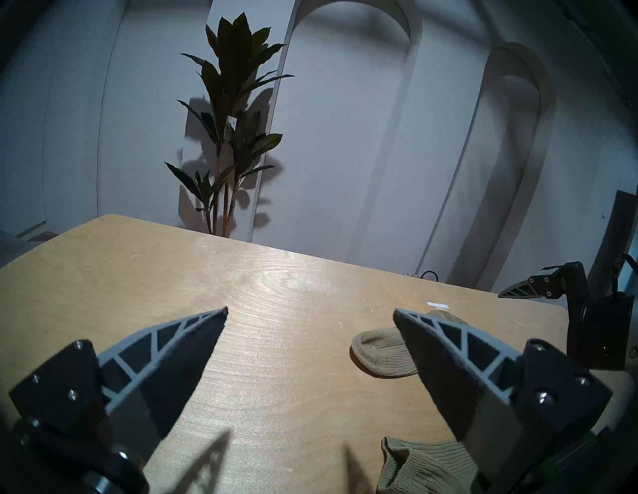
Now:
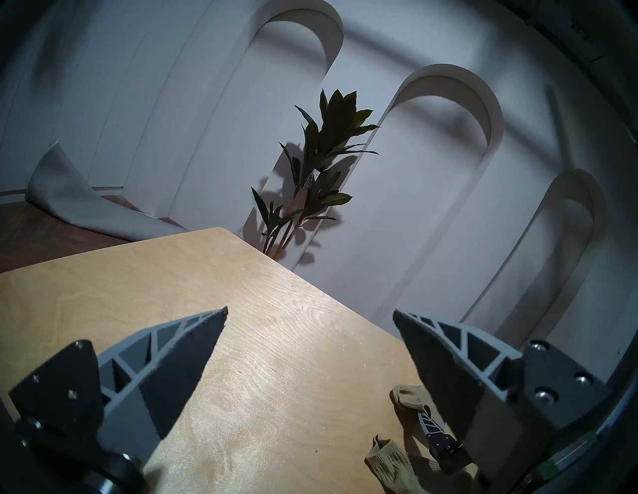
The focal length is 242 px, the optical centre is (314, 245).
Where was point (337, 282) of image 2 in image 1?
[301, 234]
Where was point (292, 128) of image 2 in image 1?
[189, 81]
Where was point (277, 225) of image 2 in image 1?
[211, 194]
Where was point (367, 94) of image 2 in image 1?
[261, 17]
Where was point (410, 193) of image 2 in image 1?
[344, 113]
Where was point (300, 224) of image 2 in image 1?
[238, 185]
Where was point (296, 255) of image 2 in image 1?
[247, 220]
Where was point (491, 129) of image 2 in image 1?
[408, 21]
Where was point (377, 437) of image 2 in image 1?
[387, 443]
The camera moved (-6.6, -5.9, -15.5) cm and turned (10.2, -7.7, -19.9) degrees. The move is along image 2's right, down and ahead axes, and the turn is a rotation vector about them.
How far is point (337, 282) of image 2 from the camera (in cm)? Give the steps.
Same point in image 1: (301, 234)
Lens distortion: small
With the camera's turn undone = (301, 234) rotated by (-10.2, 7.7, 19.9) degrees = (330, 278)
Shift in x = 330 − 337 = -7 px, too small to triangulate
Depth by eye ≈ 202.7 cm
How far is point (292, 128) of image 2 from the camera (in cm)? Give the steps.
Same point in image 1: (189, 81)
Lens distortion: too large to triangulate
Depth by eye ≈ 184.4 cm
